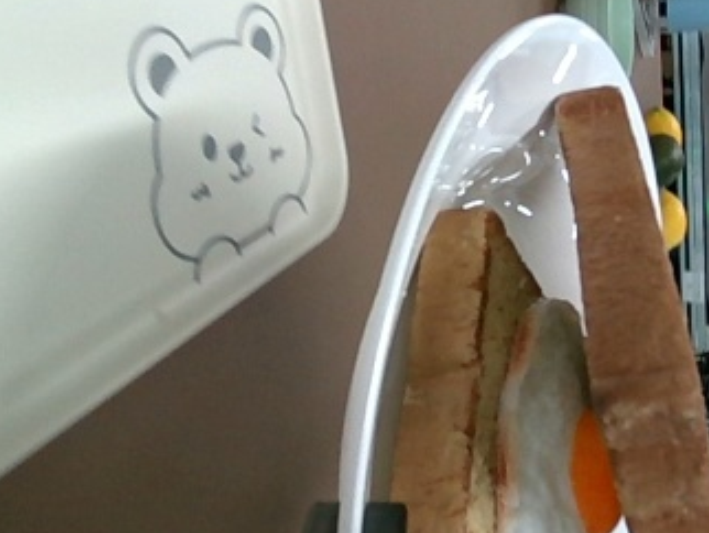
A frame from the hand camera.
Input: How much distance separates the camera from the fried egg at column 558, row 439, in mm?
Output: 190 mm.
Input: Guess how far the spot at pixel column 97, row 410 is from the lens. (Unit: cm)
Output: 30 cm.
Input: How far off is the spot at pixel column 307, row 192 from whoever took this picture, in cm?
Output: 42 cm.
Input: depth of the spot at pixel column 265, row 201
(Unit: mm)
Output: 387 mm.
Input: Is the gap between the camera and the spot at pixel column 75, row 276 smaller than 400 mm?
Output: Yes.
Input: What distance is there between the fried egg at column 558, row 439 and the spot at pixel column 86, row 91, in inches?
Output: 8 in.
